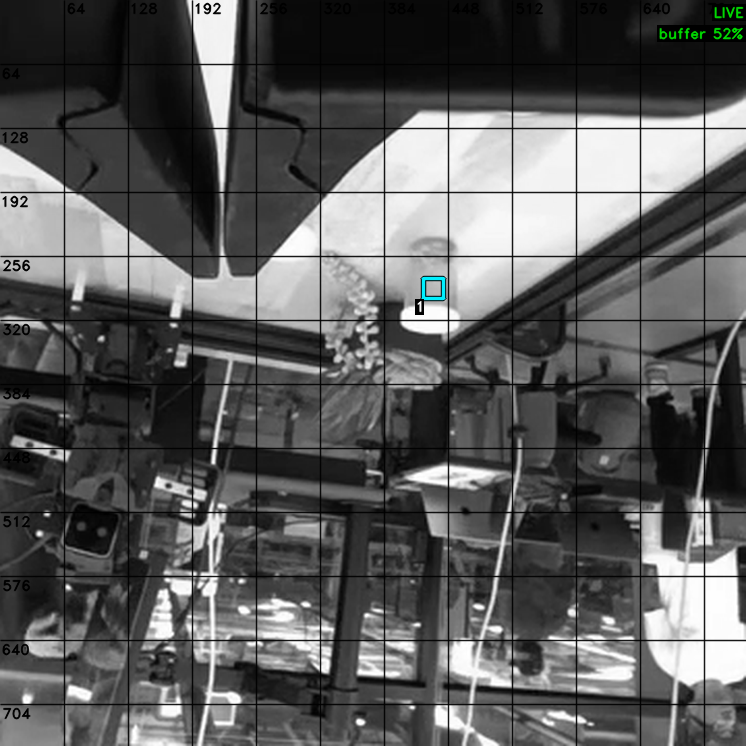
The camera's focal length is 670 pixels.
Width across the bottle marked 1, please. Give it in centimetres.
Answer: Roughly 4.1 centimeters.
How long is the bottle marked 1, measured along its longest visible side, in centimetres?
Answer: Roughly 7.8 centimeters.
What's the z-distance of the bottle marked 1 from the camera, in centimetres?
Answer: Roughly 53.5 centimeters.
